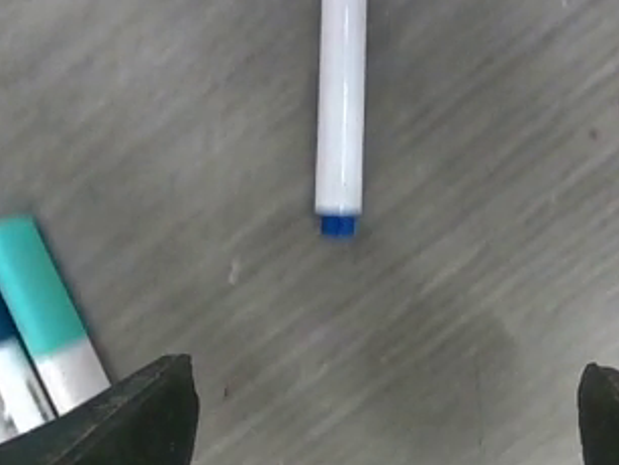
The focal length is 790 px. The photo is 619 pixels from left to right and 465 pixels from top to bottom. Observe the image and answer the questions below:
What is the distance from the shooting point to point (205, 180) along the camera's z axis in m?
0.180

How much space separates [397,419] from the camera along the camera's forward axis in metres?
0.180

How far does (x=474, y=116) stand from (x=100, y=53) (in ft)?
0.270

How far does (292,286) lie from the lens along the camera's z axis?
0.180m

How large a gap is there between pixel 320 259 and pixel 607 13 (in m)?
0.082

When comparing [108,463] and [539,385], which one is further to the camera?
[539,385]

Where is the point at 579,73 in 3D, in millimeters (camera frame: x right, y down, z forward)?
(59, -35, 170)

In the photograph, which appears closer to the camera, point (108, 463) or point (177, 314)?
point (108, 463)

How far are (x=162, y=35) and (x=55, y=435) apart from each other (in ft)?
0.330

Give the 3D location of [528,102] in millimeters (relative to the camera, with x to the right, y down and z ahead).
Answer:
(48, -28, 171)

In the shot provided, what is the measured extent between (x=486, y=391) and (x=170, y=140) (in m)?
0.090

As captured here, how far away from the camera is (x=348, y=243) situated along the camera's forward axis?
0.178m

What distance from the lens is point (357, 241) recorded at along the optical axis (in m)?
0.178

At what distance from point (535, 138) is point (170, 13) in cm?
8.3

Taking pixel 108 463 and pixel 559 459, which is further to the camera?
pixel 559 459

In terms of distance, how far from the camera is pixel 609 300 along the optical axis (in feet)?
0.566

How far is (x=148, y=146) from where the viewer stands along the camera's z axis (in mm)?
181

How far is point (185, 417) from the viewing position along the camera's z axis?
143mm

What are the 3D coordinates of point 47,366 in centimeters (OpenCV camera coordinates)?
(-5.6, 2.9, 17.6)

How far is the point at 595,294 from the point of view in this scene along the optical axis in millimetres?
173
